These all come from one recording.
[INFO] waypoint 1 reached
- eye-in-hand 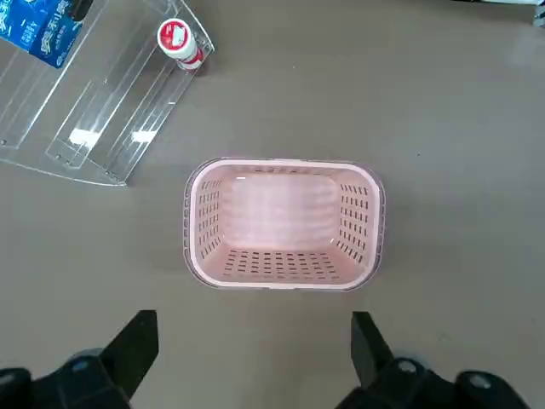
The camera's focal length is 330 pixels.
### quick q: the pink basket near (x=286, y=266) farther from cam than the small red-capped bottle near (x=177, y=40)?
Yes.

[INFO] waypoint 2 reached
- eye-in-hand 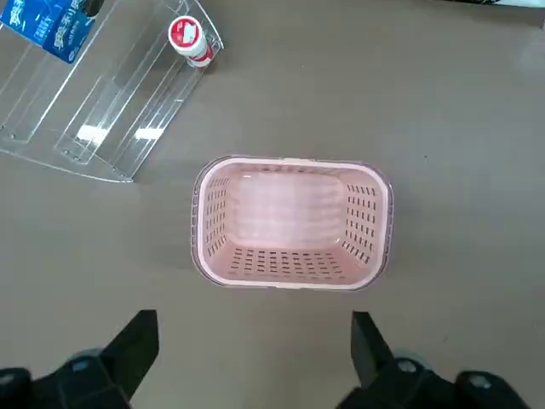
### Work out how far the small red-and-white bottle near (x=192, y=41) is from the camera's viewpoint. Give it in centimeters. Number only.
51.2

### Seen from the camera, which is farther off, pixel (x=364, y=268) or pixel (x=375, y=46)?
pixel (x=375, y=46)

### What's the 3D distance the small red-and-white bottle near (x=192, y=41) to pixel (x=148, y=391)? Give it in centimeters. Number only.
69.6

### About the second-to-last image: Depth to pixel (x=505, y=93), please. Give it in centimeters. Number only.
65.5

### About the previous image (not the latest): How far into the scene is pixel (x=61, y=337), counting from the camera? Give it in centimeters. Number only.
68.2

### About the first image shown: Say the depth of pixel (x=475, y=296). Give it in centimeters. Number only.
70.3

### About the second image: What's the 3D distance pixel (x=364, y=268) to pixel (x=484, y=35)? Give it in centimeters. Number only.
52.1

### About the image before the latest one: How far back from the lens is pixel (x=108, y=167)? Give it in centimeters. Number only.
64.2

